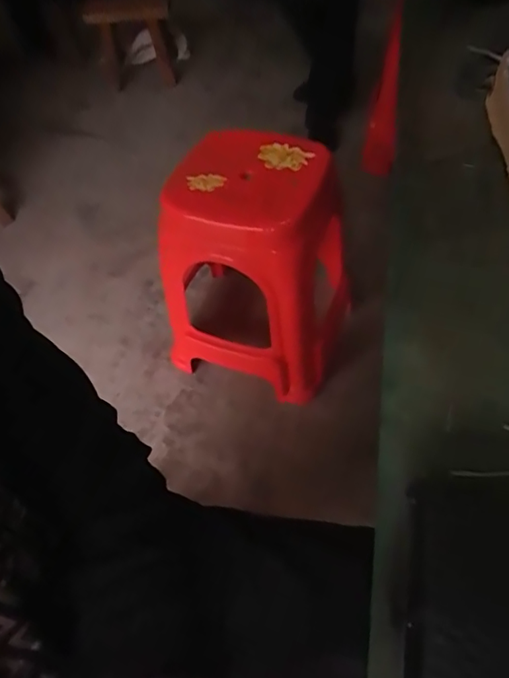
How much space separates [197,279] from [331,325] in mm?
393

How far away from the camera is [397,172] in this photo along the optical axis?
994 mm

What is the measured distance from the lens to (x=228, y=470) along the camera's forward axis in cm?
116.7

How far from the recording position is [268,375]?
1148mm

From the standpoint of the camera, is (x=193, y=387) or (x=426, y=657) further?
(x=193, y=387)

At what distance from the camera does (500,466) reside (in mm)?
482

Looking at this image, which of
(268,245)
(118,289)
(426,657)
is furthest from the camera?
(118,289)

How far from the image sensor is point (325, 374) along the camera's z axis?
4.224ft

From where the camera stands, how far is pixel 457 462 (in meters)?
0.489

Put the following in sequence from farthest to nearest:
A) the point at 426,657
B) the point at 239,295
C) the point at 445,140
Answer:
the point at 239,295 → the point at 445,140 → the point at 426,657

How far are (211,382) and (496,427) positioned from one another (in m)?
0.814

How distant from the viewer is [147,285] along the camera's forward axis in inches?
59.20

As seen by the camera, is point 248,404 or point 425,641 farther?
point 248,404

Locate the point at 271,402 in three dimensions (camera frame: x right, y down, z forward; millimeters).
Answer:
(38, 144, 1187)

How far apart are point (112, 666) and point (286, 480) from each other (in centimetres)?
85.6

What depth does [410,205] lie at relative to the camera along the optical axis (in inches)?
40.04

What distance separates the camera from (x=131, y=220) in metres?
1.669

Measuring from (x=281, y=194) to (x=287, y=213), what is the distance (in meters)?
0.040

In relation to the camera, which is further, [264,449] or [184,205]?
[264,449]

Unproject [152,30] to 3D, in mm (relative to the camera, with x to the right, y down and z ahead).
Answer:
(-450, -1360, 2320)

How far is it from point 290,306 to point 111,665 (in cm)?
80.6

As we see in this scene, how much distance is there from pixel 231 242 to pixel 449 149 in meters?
0.385

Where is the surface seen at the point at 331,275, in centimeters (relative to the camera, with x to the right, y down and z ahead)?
(19.0, -15.6, 130.0)
